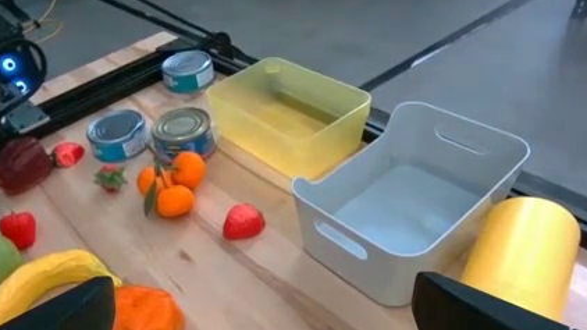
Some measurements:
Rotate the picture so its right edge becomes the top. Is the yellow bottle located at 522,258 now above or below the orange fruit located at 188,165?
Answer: Above.
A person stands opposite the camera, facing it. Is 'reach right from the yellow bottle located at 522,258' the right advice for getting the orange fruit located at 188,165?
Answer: Yes.
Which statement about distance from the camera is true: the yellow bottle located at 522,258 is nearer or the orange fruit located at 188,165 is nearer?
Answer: The yellow bottle is nearer.
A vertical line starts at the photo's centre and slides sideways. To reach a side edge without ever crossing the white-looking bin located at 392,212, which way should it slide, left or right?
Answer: Left.
